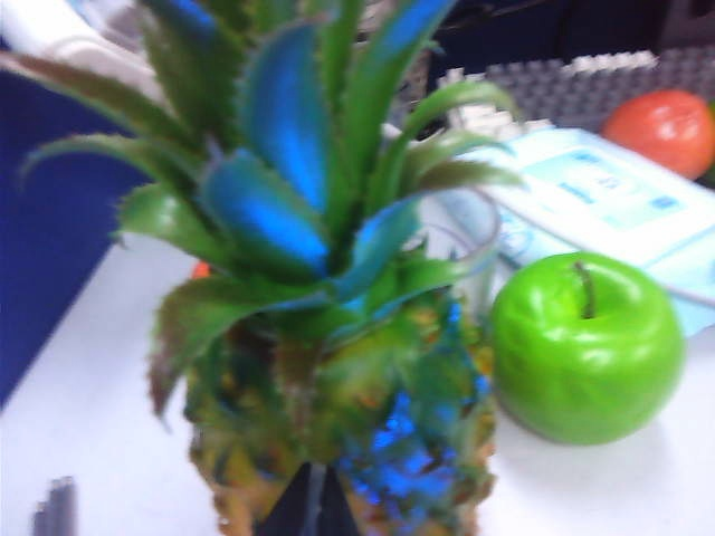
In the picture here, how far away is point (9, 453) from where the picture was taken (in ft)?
0.818

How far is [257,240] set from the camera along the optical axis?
0.332 ft

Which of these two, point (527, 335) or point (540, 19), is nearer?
point (527, 335)

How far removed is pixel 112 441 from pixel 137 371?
45 mm

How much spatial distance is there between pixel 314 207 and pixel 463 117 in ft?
1.225

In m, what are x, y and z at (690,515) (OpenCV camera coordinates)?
(0.131, 0.099, 0.204)

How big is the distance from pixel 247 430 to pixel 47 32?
0.205 metres

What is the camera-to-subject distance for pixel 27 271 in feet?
0.977

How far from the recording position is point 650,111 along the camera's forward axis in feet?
1.169

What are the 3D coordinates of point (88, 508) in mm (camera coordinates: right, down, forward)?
(-123, 106, 224)

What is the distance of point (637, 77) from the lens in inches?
18.41

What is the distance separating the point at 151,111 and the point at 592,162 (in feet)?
1.072

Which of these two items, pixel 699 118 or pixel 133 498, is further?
pixel 699 118

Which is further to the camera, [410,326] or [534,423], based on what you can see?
[534,423]

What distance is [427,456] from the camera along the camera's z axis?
12.9 centimetres

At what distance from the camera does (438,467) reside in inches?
5.17

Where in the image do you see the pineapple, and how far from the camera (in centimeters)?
[336, 367], 12.0 centimeters

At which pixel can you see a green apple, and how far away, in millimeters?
[585, 346], 198 millimeters

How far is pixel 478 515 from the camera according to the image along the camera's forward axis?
209 millimetres
